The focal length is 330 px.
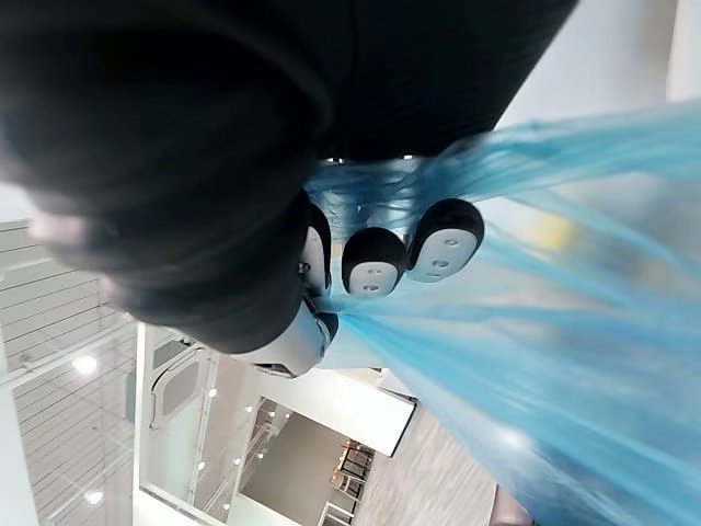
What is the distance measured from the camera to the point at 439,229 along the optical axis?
10.2 cm

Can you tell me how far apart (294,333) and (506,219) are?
0.348ft

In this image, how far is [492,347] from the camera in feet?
0.418

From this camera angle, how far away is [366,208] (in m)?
0.111

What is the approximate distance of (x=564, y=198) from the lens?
0.134m

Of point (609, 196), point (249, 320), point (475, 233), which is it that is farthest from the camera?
point (609, 196)

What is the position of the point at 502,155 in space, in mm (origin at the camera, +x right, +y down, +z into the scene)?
(48, -36, 100)

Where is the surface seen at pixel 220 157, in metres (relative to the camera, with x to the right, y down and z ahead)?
(-0.017, -0.016, 0.045)

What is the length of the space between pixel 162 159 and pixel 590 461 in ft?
0.486

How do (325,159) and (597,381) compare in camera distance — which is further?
(597,381)

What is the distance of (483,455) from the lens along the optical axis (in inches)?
4.72

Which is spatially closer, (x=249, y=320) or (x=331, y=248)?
(x=249, y=320)

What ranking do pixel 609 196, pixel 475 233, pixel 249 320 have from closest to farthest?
pixel 249 320 → pixel 475 233 → pixel 609 196

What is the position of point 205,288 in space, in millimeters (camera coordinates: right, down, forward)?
(-25, 2, 62)

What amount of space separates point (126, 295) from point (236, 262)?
2.2 centimetres

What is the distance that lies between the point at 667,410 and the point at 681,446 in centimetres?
1.2

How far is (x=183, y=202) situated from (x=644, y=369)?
0.520ft

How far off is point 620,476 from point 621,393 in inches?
1.07

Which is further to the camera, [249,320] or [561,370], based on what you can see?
[561,370]

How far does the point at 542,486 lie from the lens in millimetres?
111

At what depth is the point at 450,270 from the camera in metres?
0.119

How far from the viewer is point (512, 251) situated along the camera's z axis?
14.3 cm

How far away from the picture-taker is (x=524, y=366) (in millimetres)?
122
